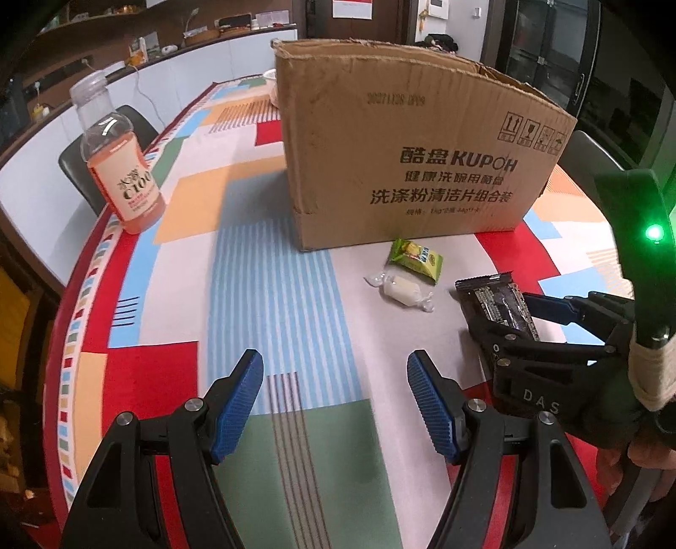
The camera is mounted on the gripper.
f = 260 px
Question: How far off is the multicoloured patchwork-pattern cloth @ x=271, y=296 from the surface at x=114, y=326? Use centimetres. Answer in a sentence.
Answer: The distance of the surface at x=114, y=326 from the multicoloured patchwork-pattern cloth @ x=271, y=296 is about 15.2 cm.

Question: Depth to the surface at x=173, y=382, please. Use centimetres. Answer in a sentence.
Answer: The surface at x=173, y=382 appears at a camera distance of 14.7 cm.

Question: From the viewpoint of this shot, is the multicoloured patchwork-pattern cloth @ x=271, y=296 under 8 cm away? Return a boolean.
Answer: false

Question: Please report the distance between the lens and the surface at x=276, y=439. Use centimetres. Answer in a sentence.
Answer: The surface at x=276, y=439 lies at roughly 13.2 cm from the camera.

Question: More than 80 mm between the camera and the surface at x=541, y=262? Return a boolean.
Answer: true

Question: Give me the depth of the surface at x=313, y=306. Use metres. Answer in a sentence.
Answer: The distance between the lens and the surface at x=313, y=306 is 0.182 m.

